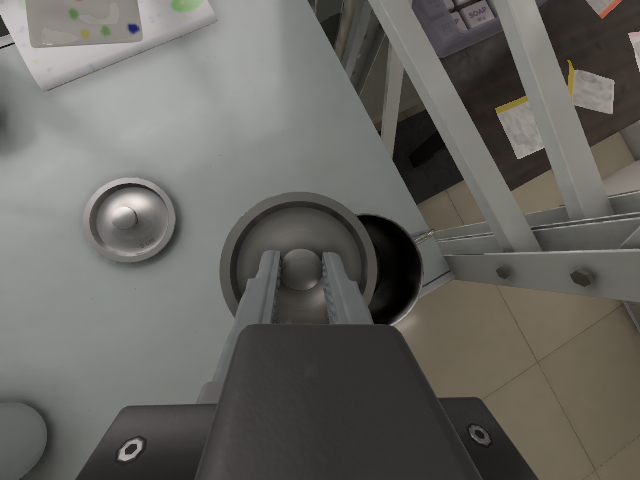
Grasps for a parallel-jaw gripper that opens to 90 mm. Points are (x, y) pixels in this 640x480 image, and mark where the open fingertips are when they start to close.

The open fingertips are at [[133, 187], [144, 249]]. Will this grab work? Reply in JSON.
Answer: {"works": true}

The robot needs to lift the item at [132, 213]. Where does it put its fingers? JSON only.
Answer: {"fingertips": [[125, 240], [138, 199]]}

